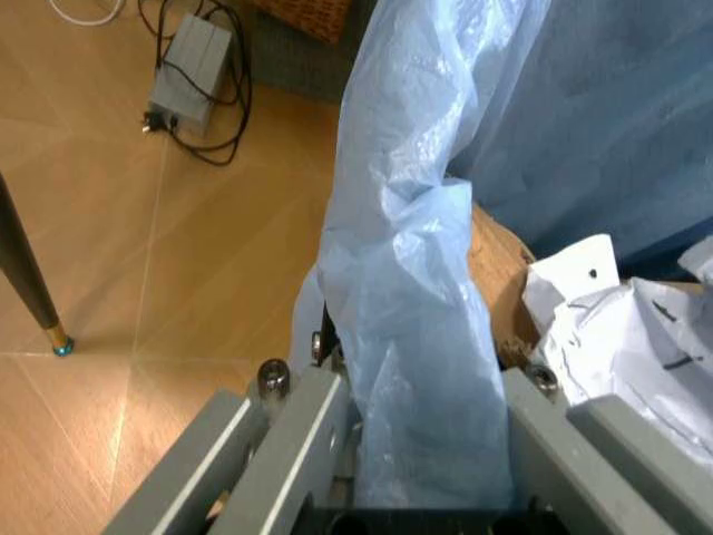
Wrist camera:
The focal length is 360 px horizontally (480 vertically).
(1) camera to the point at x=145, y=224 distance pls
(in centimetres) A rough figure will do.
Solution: It's about 83 centimetres away.
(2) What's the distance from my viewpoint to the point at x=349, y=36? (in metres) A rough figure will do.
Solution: The camera is 1.01 metres from the point at x=349, y=36.
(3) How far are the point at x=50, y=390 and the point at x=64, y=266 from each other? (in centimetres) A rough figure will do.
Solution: It comes to 19 centimetres.
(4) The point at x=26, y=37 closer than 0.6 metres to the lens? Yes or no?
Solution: No.
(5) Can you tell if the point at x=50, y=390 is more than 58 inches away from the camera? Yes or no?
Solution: No.
